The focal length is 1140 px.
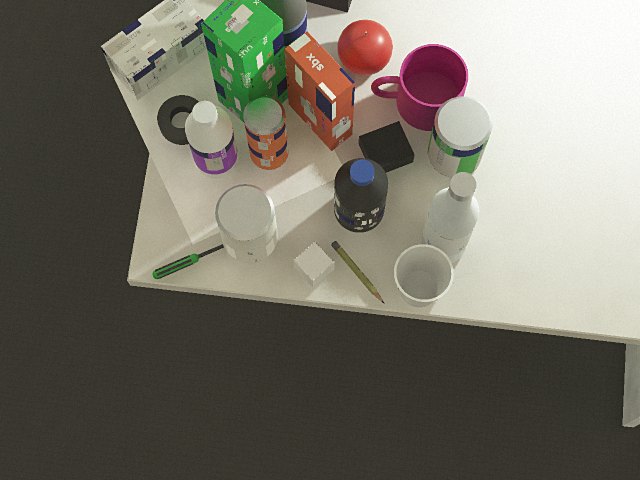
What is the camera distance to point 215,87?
153.3 cm

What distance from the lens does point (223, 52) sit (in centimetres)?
138.2

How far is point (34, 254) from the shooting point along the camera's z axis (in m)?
2.177

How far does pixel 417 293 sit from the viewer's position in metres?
1.491

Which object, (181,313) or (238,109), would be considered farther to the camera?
(181,313)

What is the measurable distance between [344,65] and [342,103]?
146mm

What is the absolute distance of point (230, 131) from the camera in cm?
144.4

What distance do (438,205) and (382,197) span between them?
3.61 inches

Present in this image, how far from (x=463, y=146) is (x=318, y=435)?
2.674ft

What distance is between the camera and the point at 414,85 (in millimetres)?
1577

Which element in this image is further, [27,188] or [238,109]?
[27,188]

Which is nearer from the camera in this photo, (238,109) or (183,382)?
(238,109)

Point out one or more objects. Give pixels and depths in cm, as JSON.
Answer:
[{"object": "box", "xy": [245, 53], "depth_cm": 134.5}, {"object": "bottle", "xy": [452, 217], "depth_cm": 135.0}]

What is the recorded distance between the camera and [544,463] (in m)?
2.057

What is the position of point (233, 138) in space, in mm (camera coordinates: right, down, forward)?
(-112, -131, 1474)

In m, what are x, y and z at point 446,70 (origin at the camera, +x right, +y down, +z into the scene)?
(0.174, -0.233, 1.562)

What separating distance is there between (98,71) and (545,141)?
3.510ft

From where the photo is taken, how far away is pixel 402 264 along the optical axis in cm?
145.3
